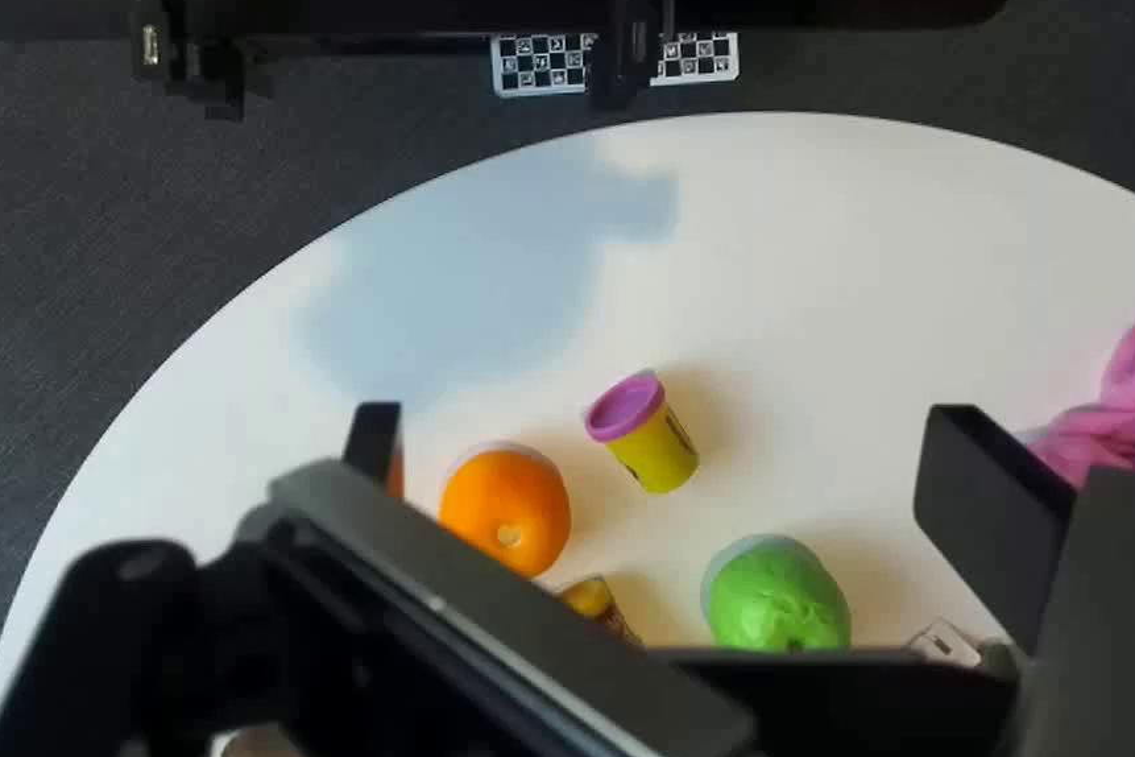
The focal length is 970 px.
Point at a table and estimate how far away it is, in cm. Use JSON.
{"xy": [860, 245], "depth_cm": 55.5}
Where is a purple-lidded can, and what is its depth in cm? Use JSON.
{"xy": [645, 434], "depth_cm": 53.5}
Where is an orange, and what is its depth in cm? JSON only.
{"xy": [505, 509], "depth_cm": 53.8}
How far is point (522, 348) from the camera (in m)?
0.578
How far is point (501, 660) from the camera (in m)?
0.083
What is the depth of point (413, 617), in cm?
9.0
